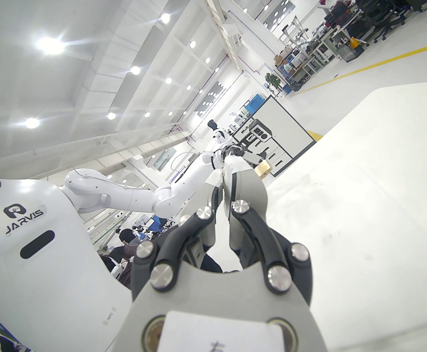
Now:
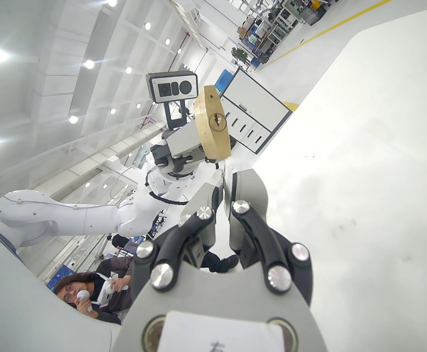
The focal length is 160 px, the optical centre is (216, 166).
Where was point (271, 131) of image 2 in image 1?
[292, 157]
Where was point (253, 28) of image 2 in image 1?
[290, 57]
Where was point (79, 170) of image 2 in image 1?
[105, 162]
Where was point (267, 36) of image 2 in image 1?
[302, 67]
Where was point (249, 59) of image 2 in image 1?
[282, 85]
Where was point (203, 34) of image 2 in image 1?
[242, 57]
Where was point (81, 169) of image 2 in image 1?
[107, 161]
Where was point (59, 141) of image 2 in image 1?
[95, 132]
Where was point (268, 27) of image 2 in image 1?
[304, 58]
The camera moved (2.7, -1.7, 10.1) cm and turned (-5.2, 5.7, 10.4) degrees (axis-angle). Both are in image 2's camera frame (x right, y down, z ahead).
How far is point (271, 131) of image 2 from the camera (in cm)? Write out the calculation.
In image 1: (292, 157)
Lens distortion: small
Without the rotation = (292, 157) rotated by (5.2, -5.7, -10.4) degrees = (270, 131)
Shift in x = 270 - 271 = -1 px, too small to triangulate
Depth by eye: about 219.4 cm
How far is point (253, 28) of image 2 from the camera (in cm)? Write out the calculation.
In image 1: (290, 57)
Lens distortion: too large to triangulate
Depth by eye: about 438.5 cm
